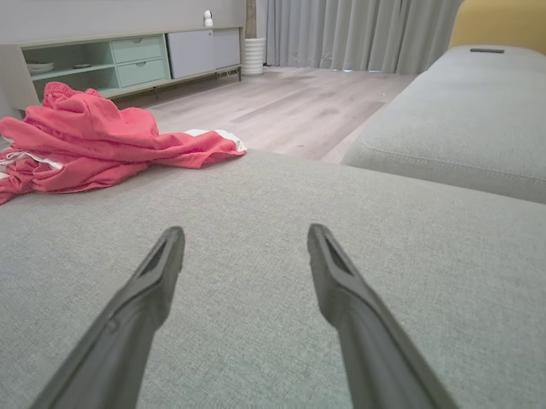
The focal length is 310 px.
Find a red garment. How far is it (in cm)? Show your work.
Location: (101, 141)
Edges: (95, 90), (113, 184)
Size in the image = √((113 − 95)² + (184 − 90)²) = 96 px
Actual size ≈ 11.7 cm
Distance from the camera = focal length × actual size ÷ size in the image = 310 × 11.7 ÷ 96 = 37.8 cm
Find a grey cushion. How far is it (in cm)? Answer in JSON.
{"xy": [502, 274], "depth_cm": 21.7}
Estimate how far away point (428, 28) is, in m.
2.998
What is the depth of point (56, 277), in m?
0.254
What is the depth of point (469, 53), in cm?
152.8
